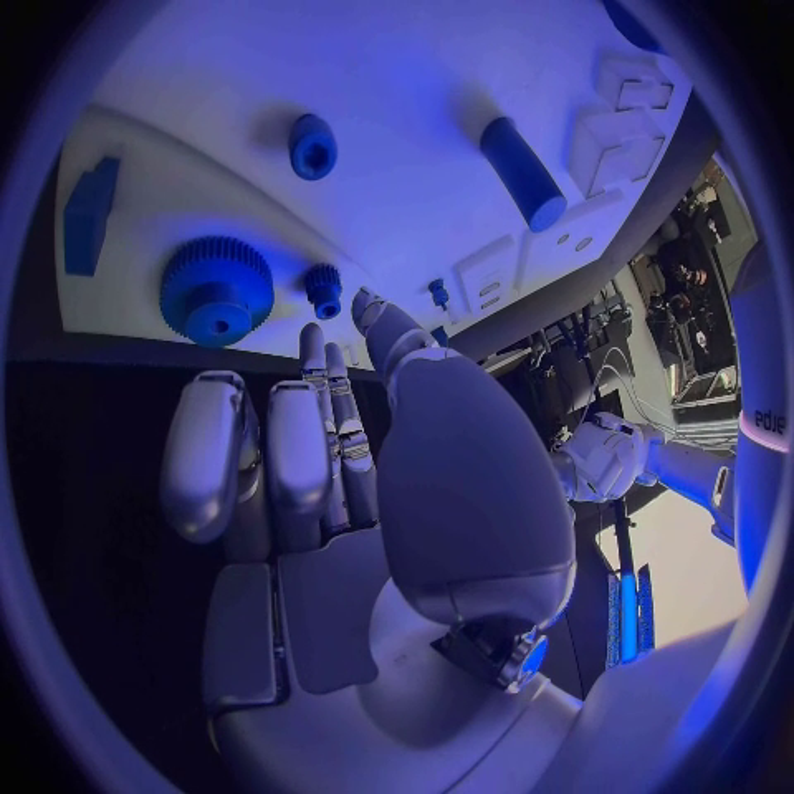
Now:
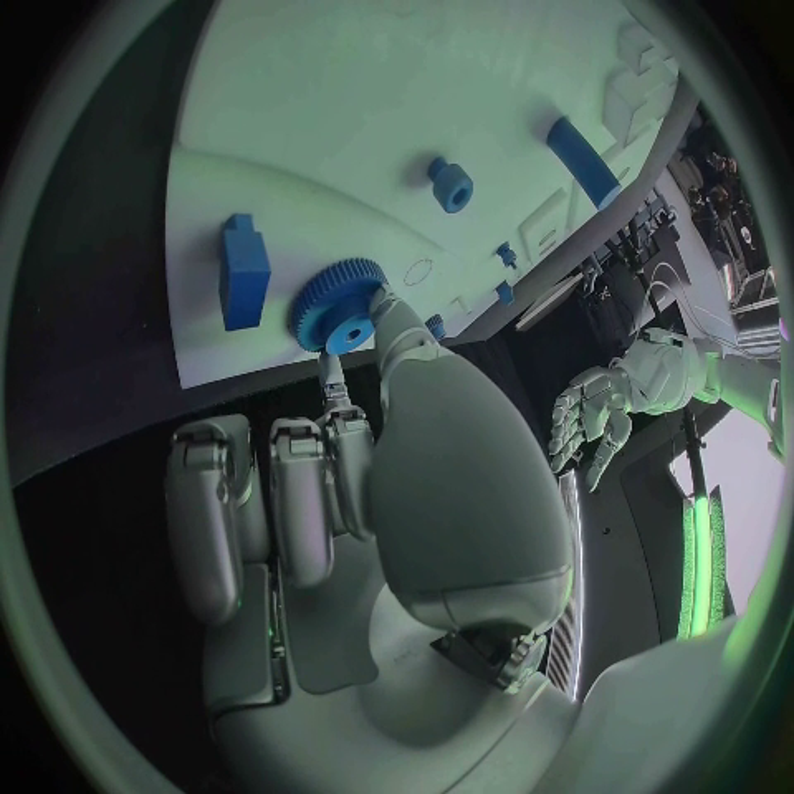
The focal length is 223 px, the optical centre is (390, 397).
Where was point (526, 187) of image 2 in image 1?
[463, 213]
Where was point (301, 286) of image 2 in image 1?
[171, 254]
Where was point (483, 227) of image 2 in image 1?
[405, 247]
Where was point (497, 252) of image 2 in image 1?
[428, 287]
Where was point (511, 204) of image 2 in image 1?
[443, 229]
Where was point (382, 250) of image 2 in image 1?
[267, 236]
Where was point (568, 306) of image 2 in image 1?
[512, 377]
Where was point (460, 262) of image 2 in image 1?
[378, 284]
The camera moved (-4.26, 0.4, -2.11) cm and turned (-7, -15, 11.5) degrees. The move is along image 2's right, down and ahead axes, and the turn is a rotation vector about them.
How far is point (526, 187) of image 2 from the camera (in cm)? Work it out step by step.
Same point in image 1: (463, 213)
Lens distortion: too large to triangulate
Estimated depth ≈ 10.8 cm
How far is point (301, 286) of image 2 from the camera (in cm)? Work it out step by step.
Same point in image 1: (171, 254)
Lens distortion: too large to triangulate
Estimated depth ≈ 10.3 cm
